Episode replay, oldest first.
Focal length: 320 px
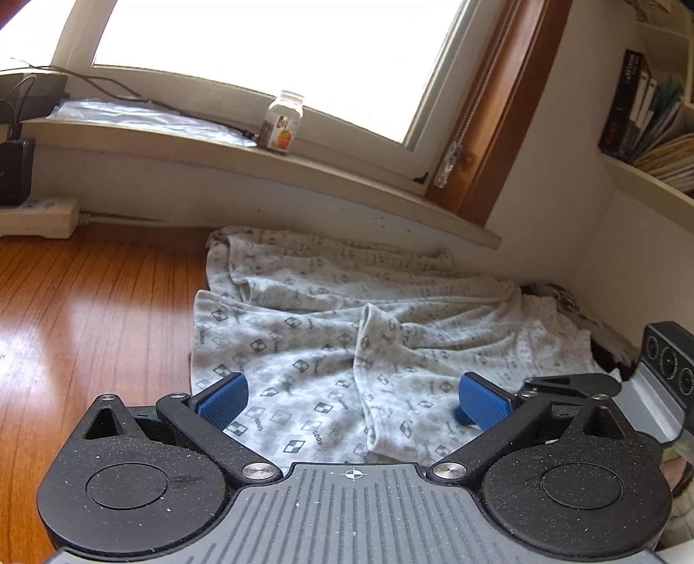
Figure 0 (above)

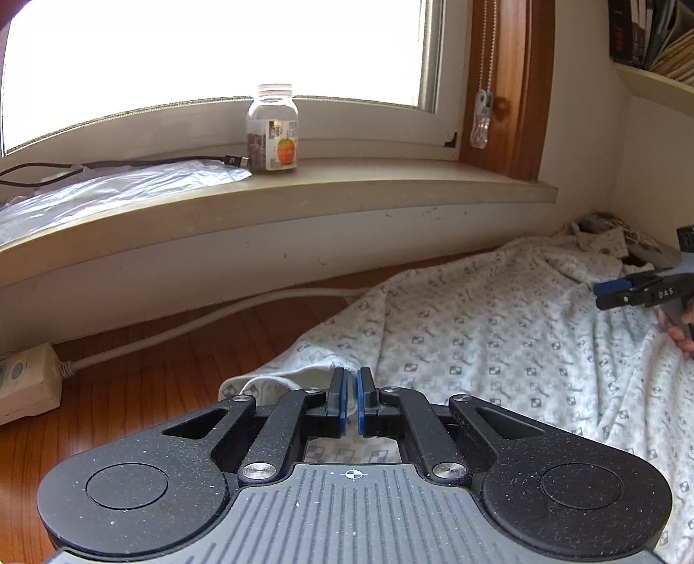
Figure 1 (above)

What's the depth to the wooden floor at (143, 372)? ~198 mm.
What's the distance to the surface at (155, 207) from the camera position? ~185 mm.
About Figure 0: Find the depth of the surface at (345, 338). ~260 mm.
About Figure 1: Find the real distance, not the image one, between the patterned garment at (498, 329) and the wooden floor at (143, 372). ~294 mm.
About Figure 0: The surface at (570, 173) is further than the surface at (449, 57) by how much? ~153 mm.
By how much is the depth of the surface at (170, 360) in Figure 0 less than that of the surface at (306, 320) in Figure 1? 102 mm.
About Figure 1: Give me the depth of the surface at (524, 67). ~327 mm.
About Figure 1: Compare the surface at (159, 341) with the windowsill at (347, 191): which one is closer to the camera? The surface at (159, 341).
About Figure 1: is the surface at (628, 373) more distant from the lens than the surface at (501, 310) No.
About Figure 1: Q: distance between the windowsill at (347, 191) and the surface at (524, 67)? ~343 mm.
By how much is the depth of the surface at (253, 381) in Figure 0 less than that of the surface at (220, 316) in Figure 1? 75 mm.
